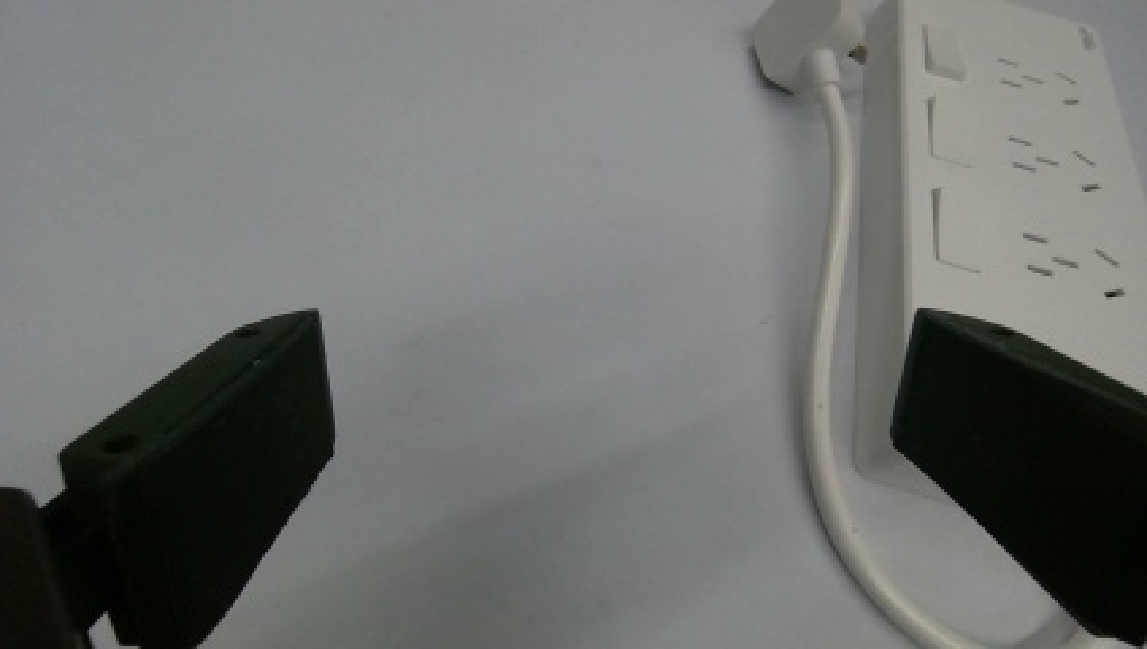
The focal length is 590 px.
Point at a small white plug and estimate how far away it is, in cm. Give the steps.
Pixel: (802, 25)
Opposite edges: (756, 47), (861, 47)
Span in the image = 861 - 756 = 105 px
Physical span ≈ 4.0 cm
Distance from the camera = focal length * physical span / span in the image = 590 * 4.0 / 105 = 22.5 cm
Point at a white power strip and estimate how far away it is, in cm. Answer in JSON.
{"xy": [1004, 212], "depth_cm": 18.8}
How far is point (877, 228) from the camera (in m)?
0.196
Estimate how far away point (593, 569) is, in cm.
14.7
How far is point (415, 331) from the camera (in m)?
0.169
